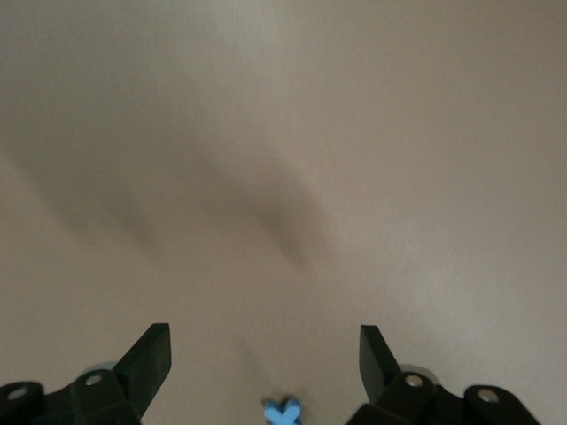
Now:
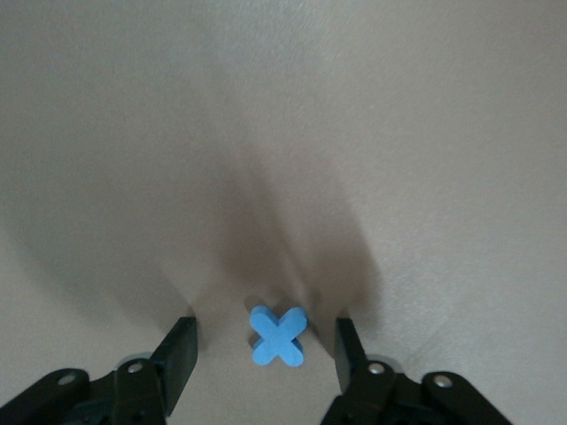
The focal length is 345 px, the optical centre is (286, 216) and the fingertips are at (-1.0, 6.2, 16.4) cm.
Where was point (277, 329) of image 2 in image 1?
[283, 417]
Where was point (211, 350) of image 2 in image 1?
out of view
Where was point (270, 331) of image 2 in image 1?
[279, 419]
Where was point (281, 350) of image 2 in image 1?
out of view
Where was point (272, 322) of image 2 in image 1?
[279, 412]
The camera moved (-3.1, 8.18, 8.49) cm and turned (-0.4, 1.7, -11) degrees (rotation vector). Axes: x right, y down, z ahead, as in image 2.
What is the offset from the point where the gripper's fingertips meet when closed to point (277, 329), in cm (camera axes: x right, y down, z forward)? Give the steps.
Match in image 1: (283, 417)
Lens distortion: small
Without the rotation = (283, 417) rotated by (0.4, -1.7, 11) degrees = (235, 409)
Shift in y = 409 - 329 = 80 px
Pixels from centre = 409 - 216 = 193 px
Depth = (focal length * move down - pixels from centre * move ahead) / shift = (345 * 8.18 - 193 * 8.49) / 80 = (2822.1 - 1638.57) / 80 = 1183.53 / 80 = 14.8 cm
Right of the camera = (x - centre x) * depth / focal length = (277 - 286) * 14.8 / 345 = -0.4 cm
Down from the camera = (y - centre y) * depth / focal length = (329 - 216) * 14.8 / 345 = 4.8 cm
From the fingertips = (right, down, depth) - fingertips = (-0.4, 4.8, 14.8) - (-1.0, 6.2, 16.4) = (0.6, -1.4, -1.6) cm
Between the fingers? maybe
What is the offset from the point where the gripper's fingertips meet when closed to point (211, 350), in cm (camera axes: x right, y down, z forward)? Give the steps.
Match in image 1: out of view, so can't triangulate
Depth by eye ~ 15.5 cm
Right of the camera = (x - centre x) * depth / focal length = (211 - 286) * 15.5 / 345 = -3.4 cm
Down from the camera = (y - centre y) * depth / focal length = (350 - 216) * 15.5 / 345 = 6.0 cm
From the fingertips = (right, down, depth) - fingertips = (-3.4, 6.0, 15.5) - (-1.0, 6.2, 16.4) = (-2.4, -0.2, -0.9) cm
Between the fingers? maybe
